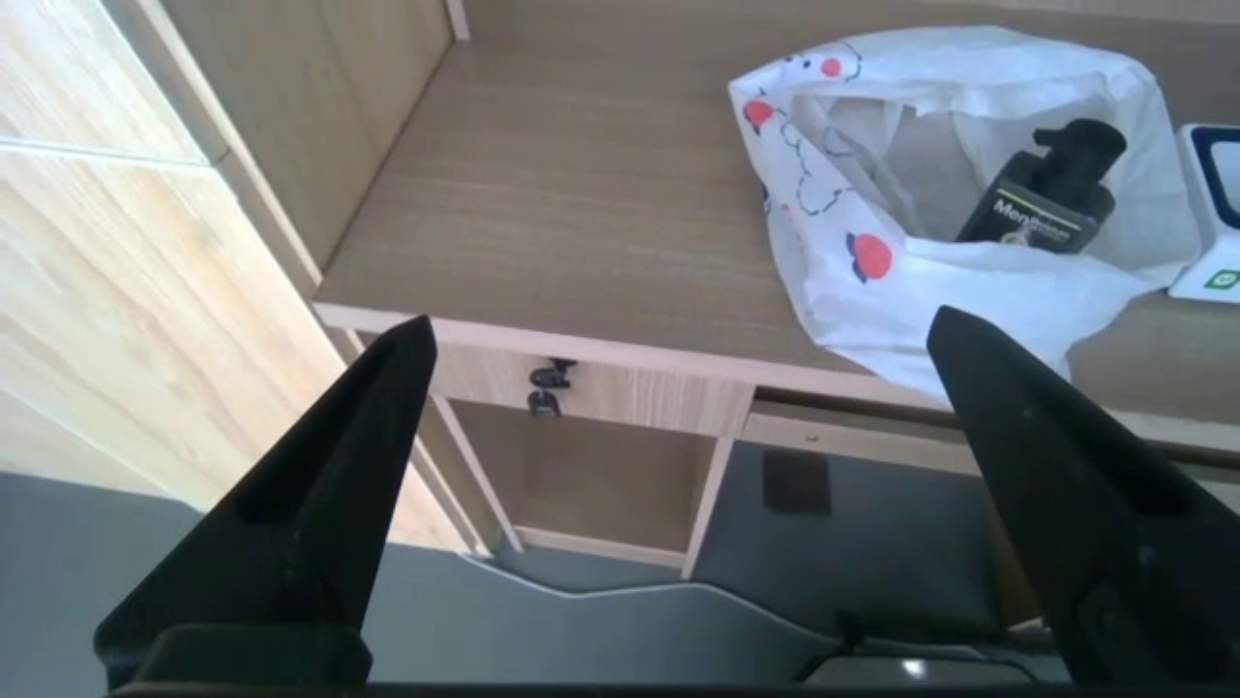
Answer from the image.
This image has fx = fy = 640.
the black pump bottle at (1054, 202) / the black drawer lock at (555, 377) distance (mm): 334
